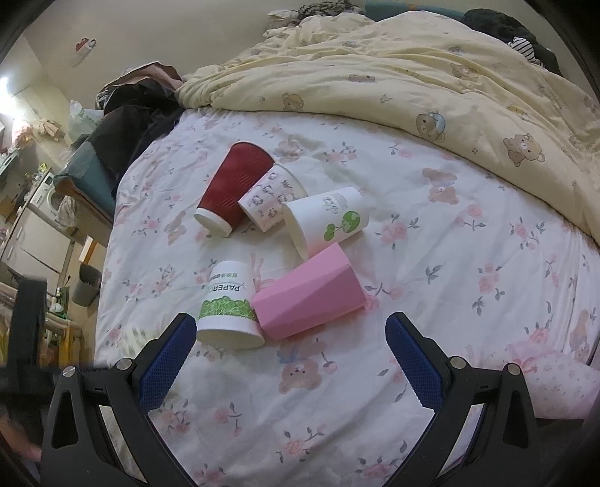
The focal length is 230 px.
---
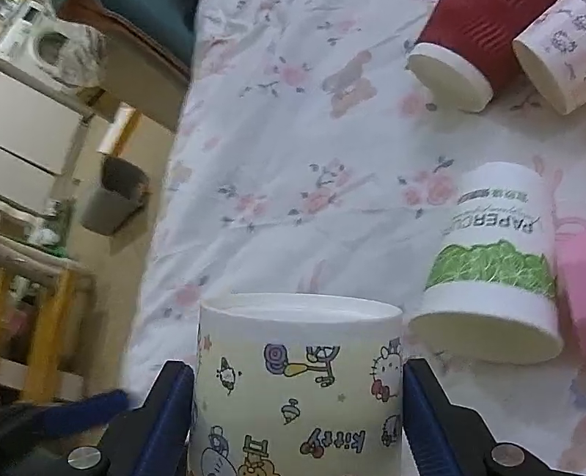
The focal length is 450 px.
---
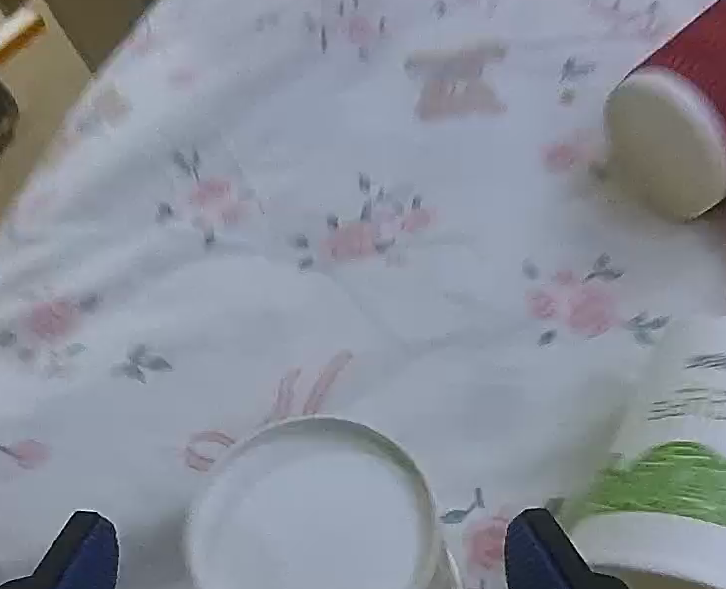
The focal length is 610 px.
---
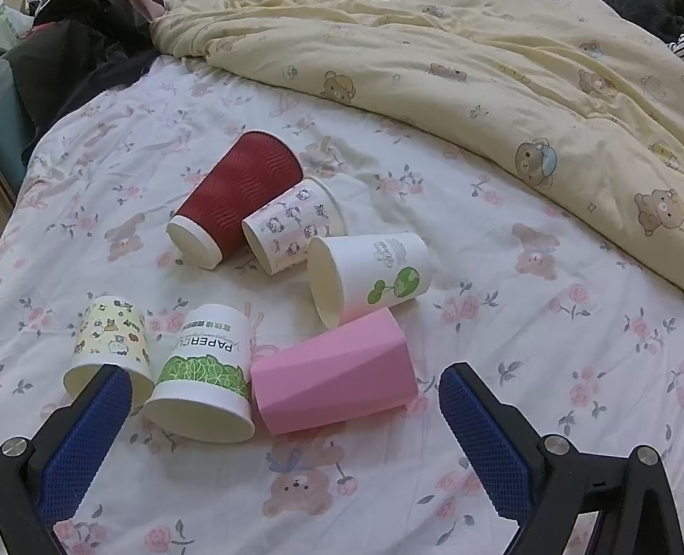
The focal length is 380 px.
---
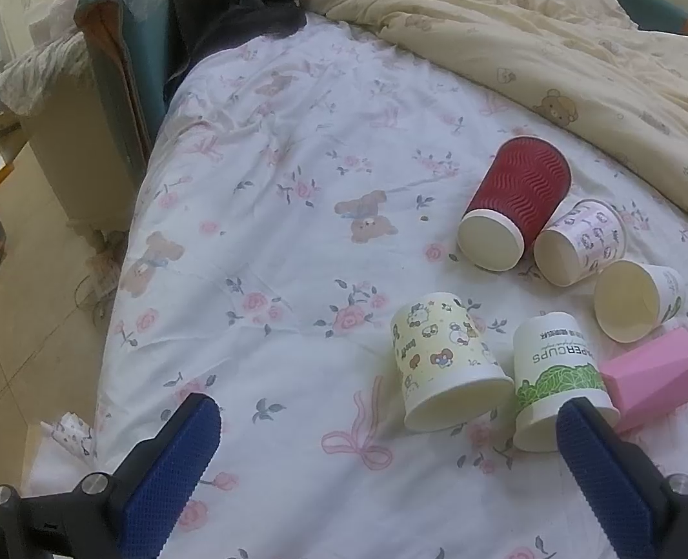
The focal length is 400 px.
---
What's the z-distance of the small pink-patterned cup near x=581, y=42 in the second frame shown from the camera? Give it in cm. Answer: 19 centimeters
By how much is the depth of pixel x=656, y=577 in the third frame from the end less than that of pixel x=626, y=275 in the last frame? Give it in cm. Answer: 16 centimeters
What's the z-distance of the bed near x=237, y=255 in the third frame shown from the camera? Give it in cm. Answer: 25 centimeters
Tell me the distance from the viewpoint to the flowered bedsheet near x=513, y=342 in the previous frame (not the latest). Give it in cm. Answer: 27 centimeters
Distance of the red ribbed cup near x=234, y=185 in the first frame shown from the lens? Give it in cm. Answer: 30 centimeters
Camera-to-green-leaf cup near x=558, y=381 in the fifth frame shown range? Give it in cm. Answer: 21 centimeters
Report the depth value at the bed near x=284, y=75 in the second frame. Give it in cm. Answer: 42 centimeters
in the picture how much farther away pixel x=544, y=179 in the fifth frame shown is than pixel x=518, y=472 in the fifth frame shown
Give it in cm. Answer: 10 centimeters
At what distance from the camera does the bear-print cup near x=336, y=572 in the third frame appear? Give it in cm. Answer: 11 centimeters
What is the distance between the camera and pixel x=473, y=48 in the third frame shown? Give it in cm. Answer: 30 centimeters
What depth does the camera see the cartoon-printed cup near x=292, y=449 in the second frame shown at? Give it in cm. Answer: 9 centimeters
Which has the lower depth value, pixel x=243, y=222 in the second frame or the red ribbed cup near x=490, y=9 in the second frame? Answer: the red ribbed cup near x=490, y=9 in the second frame
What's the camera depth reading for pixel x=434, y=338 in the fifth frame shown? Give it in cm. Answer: 23 centimeters
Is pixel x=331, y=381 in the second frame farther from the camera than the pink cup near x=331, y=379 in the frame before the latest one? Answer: no
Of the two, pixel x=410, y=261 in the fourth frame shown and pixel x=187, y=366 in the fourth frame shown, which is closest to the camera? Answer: pixel x=187, y=366 in the fourth frame shown
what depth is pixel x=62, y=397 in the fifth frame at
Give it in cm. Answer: 74 centimeters
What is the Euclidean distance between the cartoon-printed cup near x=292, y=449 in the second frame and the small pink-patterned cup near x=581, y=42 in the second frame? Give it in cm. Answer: 23 centimeters
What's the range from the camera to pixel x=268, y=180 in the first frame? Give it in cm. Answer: 27 centimeters
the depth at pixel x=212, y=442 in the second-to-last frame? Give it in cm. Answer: 24 centimeters
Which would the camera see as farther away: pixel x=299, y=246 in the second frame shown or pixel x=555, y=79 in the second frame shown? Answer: pixel x=299, y=246 in the second frame shown
